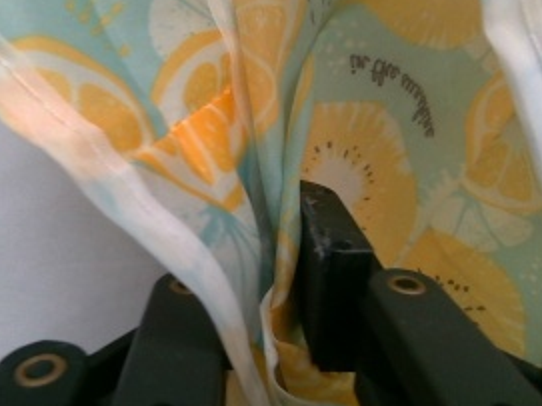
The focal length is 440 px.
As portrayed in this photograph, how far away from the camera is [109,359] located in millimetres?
65

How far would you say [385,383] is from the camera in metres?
0.07

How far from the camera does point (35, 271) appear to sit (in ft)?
0.32

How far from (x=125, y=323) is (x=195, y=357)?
0.05 metres

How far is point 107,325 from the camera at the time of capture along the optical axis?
100 mm

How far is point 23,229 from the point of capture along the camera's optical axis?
10.0 cm

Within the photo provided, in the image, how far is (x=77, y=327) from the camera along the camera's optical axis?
97 mm

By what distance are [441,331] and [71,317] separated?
7.9 cm

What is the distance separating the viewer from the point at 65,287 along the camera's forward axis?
3.91 inches

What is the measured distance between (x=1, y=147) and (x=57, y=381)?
0.243 feet

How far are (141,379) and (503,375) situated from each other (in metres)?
0.05

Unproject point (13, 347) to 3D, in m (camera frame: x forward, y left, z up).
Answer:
(0.092, 0.058, -0.033)

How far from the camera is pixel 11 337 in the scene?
92 mm

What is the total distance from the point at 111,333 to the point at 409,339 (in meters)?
0.07

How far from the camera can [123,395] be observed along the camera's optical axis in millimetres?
52

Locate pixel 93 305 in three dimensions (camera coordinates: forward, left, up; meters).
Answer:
(0.100, 0.043, -0.025)

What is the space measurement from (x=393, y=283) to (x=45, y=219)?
8.1cm

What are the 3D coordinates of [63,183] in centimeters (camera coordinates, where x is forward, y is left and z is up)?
(10.6, 5.3, 0.5)
